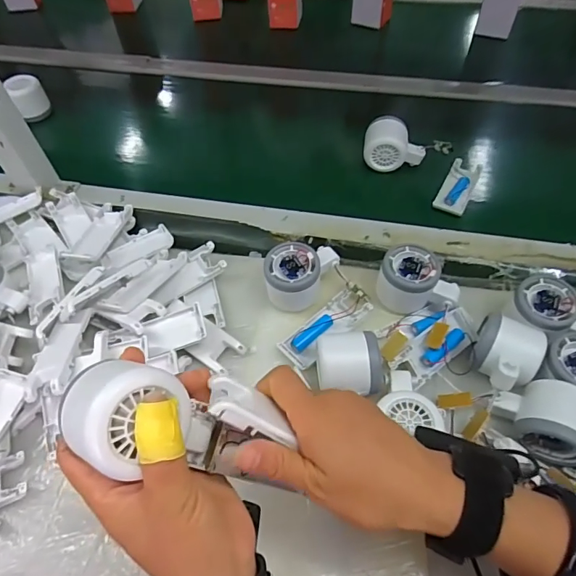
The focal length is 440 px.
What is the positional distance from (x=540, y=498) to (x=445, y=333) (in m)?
0.183

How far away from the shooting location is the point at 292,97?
1245 millimetres

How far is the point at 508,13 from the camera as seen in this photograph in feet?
2.601

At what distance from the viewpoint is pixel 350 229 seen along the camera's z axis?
1.859ft

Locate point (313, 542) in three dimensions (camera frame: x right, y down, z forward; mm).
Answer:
(20, 202, 352)

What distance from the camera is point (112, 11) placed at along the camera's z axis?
0.940 m

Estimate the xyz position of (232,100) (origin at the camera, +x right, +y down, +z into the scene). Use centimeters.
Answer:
(-16.2, -54.9, 130.0)

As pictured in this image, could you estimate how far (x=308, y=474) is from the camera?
254mm

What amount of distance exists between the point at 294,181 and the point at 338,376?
3.609 ft

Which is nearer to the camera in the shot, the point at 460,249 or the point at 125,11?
the point at 460,249

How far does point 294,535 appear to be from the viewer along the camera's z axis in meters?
0.353

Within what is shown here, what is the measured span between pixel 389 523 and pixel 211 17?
3.202 feet

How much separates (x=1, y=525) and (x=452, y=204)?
0.585 m

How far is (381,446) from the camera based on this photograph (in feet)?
0.860

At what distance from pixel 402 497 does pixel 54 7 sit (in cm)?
176.5

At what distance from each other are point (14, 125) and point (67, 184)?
3.80 inches

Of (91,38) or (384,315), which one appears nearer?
(384,315)

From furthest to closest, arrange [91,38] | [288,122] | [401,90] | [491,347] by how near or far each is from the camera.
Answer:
1. [91,38]
2. [288,122]
3. [401,90]
4. [491,347]

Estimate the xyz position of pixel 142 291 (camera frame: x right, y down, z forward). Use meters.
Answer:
(-0.153, 0.004, 0.468)

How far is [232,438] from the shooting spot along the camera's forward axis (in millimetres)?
282

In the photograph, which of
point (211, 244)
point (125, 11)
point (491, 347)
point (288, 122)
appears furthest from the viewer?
point (288, 122)

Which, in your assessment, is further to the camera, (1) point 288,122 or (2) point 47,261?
(1) point 288,122

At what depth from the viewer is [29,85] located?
0.700m
